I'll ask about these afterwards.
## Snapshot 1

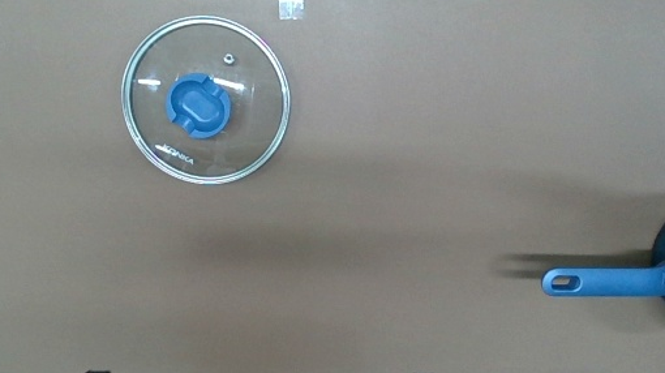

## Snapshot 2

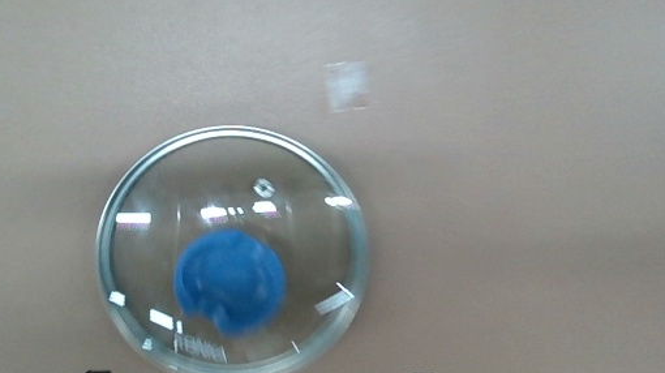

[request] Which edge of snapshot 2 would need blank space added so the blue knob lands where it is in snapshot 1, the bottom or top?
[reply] Bottom
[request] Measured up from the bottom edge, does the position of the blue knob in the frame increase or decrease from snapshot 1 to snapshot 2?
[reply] Decrease
